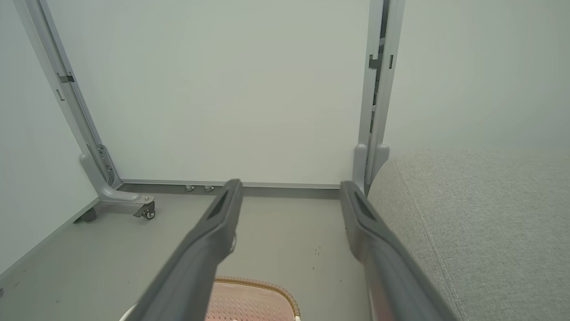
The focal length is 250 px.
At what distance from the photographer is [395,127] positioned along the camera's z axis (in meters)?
0.782

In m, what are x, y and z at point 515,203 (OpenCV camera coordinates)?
(0.314, 0.058, 0.315)

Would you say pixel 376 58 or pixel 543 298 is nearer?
pixel 543 298

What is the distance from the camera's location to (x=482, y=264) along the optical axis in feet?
0.826

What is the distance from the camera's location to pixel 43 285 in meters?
0.648

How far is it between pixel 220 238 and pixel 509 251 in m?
0.334

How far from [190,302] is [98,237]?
3.363ft

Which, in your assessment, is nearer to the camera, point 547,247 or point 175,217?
point 547,247

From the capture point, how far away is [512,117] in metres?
0.718

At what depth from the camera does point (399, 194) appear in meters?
0.427

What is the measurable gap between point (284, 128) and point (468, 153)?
521 millimetres

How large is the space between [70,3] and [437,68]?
110.7 centimetres

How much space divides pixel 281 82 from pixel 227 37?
20.0cm

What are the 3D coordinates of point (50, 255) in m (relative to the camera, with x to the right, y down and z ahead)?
(-0.795, 0.317, 0.755)

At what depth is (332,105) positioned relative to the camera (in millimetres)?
784

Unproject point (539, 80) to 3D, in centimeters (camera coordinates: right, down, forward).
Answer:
(70.9, -22.5, 66.4)

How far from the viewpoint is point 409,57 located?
695 mm

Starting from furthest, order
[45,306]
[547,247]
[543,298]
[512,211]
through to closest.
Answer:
[45,306] → [512,211] → [547,247] → [543,298]

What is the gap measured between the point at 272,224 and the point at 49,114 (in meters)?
0.792

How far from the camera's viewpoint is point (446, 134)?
0.769m

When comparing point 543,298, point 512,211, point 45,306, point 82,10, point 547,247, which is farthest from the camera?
point 82,10

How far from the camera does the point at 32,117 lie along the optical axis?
683 millimetres

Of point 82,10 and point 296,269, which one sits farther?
point 82,10
